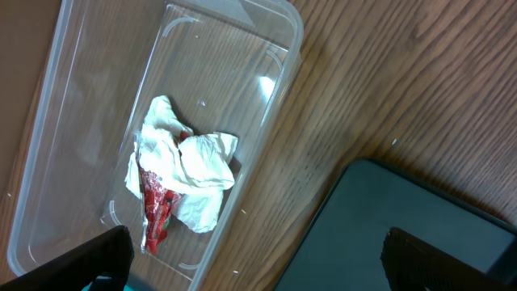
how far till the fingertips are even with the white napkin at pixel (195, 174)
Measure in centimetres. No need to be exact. 15 cm
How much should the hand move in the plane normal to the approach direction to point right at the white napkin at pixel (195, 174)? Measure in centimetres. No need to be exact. 6 cm left, 6 cm down
